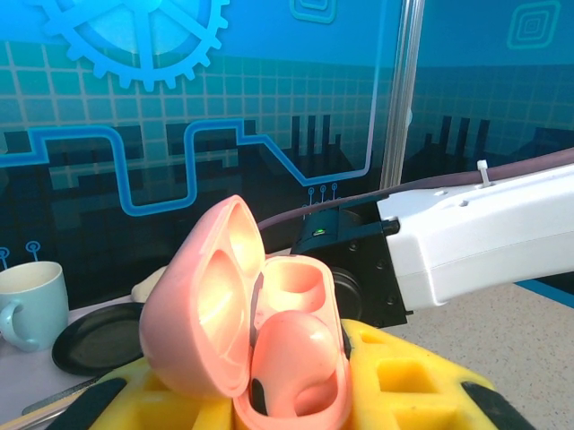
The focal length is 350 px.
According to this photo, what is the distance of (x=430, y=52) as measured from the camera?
80.4cm

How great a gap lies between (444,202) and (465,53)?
0.721 m

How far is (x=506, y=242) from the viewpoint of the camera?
0.573 feet

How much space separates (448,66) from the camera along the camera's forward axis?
30.65 inches

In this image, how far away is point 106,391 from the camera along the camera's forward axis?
0.200ft

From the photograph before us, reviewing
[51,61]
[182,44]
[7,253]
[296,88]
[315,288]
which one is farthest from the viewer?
[296,88]

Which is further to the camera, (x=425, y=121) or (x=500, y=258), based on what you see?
(x=425, y=121)

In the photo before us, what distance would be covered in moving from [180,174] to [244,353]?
592 millimetres

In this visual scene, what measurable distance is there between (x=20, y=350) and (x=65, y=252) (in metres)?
0.146

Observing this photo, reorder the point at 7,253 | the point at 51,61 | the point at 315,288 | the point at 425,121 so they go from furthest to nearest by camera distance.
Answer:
the point at 425,121 > the point at 7,253 > the point at 51,61 > the point at 315,288

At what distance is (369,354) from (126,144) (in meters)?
0.572

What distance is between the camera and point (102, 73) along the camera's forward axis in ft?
1.659

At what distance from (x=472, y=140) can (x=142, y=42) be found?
26.84 inches

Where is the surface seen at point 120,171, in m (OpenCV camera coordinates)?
(-0.267, -0.069, 0.558)

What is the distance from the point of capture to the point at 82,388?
0.417 m

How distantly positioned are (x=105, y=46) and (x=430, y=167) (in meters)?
0.727

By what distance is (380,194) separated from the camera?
0.754 ft

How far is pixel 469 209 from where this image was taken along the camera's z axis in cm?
17.6

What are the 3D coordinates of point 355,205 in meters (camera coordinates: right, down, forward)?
(0.045, -0.006, 0.228)

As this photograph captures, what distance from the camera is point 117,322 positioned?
1.722 ft

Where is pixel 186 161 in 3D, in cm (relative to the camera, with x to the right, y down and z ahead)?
(-17.7, -9.4, 62.0)

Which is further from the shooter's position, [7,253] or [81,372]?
[7,253]

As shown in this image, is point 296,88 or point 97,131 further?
point 296,88
